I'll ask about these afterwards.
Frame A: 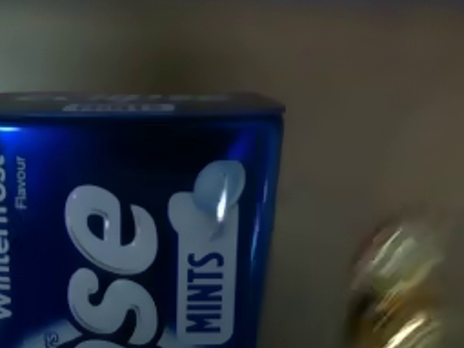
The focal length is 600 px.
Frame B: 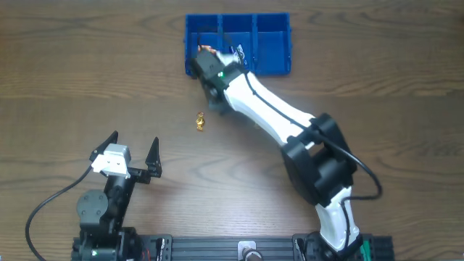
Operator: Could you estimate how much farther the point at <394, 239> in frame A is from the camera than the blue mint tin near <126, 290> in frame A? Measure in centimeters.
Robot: 11.6 cm
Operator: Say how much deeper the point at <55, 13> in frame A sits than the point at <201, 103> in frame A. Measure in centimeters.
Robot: 8.3 cm
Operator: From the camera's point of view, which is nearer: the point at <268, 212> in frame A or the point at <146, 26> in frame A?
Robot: The point at <268, 212> in frame A
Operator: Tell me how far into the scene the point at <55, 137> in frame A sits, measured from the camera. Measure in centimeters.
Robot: 6.3 cm
